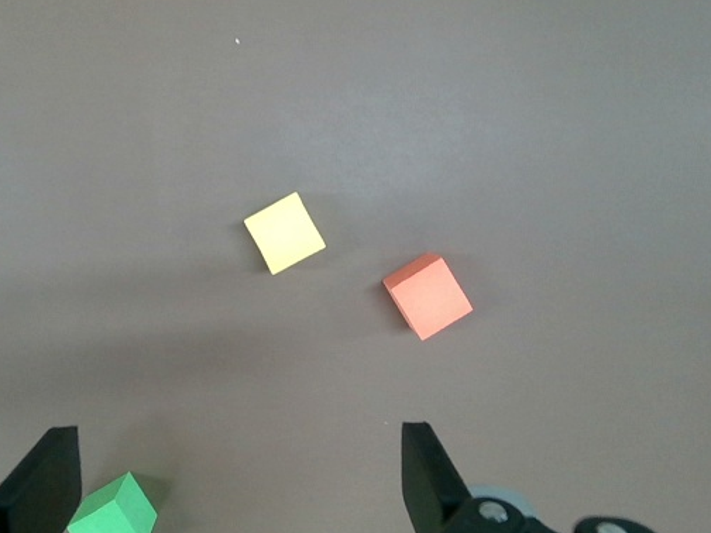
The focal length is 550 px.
Question: Ignoring left-right and up-down, how far ahead of the fingers along the gripper's pointing direction is the yellow block seen at (288, 239)? I need it in mm. Leave out the unit.
Answer: 380

Question: Move the jaws to point at the yellow block seen at (288, 239): how far each way? I need it in mm. Leave out the unit. Positive means right and up.
Answer: 25, 12

